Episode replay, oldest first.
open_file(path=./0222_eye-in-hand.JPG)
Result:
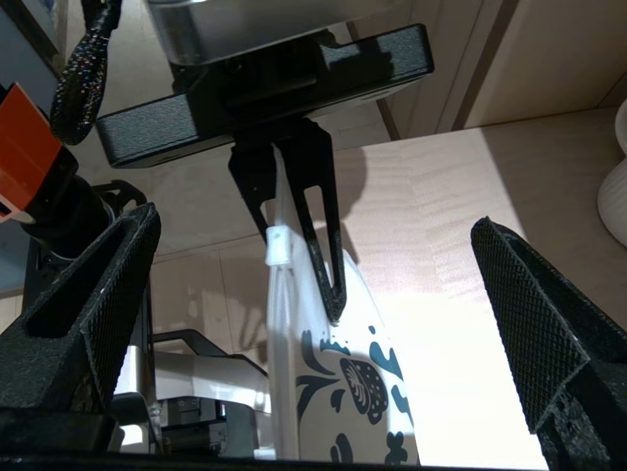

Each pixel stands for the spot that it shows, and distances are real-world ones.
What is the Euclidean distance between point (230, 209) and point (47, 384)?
Around 1.234 metres, point to point.
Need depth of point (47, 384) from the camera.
0.061 metres.
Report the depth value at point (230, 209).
1.271 metres from the camera.
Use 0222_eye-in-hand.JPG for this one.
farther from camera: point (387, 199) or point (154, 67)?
Farther: point (154, 67)
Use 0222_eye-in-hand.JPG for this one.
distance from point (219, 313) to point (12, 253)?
Just about 0.547 metres.
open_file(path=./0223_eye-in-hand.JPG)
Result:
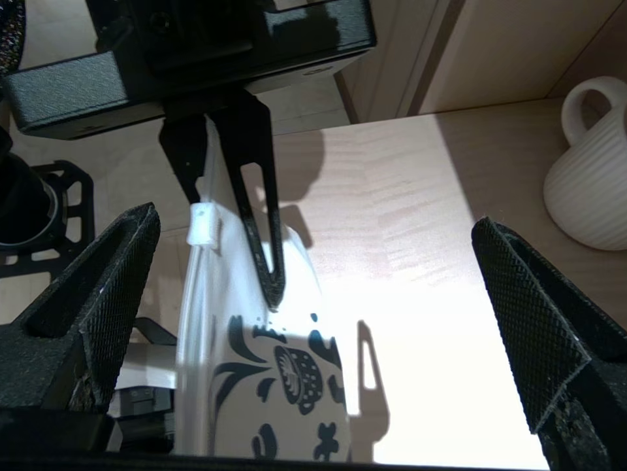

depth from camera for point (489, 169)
Its depth is about 0.381 metres.
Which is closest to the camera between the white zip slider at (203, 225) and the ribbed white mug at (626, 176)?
The white zip slider, I think.
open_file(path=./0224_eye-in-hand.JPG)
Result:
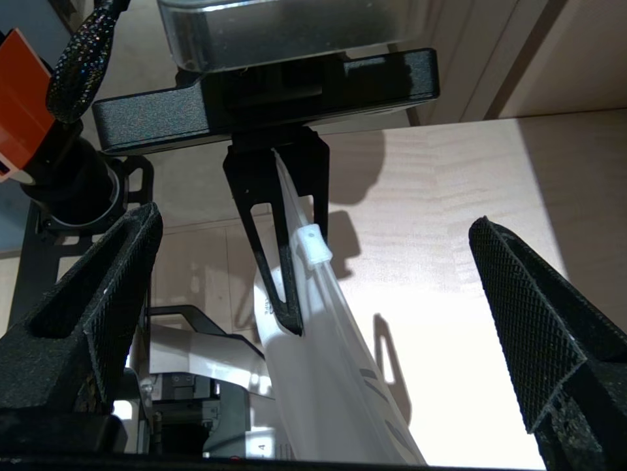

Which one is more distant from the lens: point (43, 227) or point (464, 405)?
It's point (43, 227).
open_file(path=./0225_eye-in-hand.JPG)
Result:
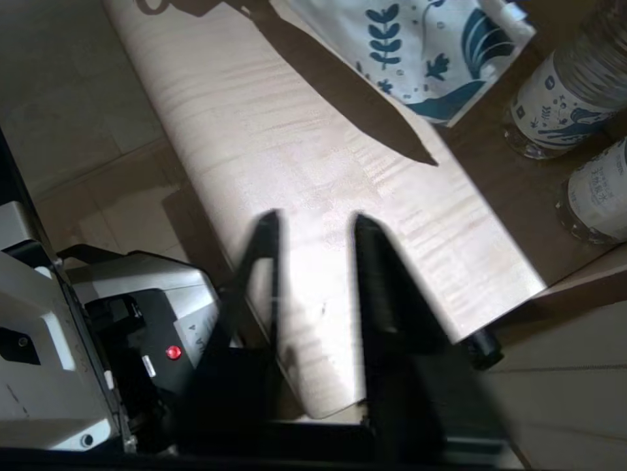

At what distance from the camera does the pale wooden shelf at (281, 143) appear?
I'd say 0.363 metres.
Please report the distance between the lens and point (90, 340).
0.452 metres from the camera.
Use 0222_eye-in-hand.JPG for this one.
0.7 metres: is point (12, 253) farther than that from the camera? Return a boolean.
True
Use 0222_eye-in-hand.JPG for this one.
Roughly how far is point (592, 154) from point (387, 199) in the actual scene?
That's roughly 0.186 metres.
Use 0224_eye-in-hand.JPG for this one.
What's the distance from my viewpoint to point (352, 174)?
That's 0.359 metres.
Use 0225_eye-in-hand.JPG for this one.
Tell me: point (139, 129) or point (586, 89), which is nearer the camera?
Point (586, 89), I think.
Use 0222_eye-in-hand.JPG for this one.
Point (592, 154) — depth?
0.390 metres or so.
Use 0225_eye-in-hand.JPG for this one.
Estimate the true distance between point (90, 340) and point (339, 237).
Close to 0.313 metres.
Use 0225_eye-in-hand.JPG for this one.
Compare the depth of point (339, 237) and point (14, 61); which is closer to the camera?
That's point (339, 237).
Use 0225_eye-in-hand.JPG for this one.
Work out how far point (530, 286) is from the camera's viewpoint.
Around 0.350 metres.
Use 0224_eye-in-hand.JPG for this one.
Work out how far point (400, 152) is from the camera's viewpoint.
0.366 metres from the camera.
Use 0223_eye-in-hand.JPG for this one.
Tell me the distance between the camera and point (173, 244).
Estimated at 1.146 metres.
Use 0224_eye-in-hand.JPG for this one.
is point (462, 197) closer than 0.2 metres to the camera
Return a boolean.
False
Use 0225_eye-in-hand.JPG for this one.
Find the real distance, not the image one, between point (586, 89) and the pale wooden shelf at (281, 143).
Best guess: 0.225 metres.
